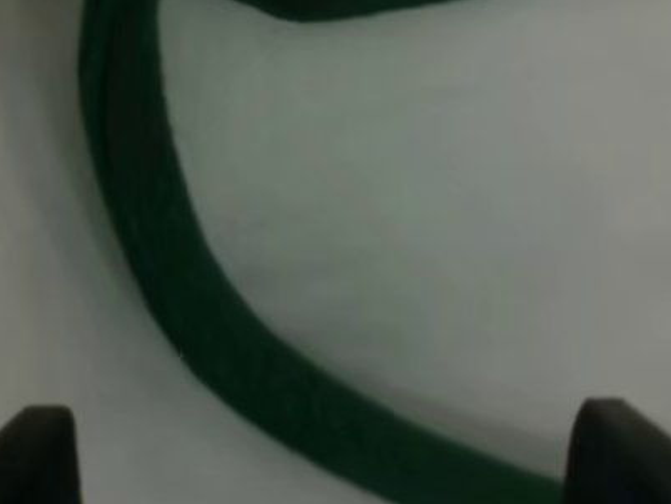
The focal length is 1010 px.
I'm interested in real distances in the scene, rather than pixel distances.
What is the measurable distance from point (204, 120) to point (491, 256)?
6.4cm

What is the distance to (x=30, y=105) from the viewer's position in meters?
0.183

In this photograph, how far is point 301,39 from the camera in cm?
18.8

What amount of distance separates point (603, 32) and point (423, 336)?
6.9 centimetres

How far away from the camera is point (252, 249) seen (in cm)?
19.5

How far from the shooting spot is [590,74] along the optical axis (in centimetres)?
20.0

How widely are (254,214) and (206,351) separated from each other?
0.029 metres

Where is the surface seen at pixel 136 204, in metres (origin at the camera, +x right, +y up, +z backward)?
(-0.037, 0.009, -0.187)

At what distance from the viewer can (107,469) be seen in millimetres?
203

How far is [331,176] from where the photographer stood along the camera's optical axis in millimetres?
195

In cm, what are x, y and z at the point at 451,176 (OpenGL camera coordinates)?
(2.3, 1.5, -20.0)

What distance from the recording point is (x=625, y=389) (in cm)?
22.0

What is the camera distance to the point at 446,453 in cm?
21.1

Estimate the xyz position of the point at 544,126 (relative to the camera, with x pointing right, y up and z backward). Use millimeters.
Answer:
(41, 25, -201)

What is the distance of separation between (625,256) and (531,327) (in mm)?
24

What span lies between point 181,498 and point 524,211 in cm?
9.1

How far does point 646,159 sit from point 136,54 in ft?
0.339

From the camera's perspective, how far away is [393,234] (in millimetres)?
200
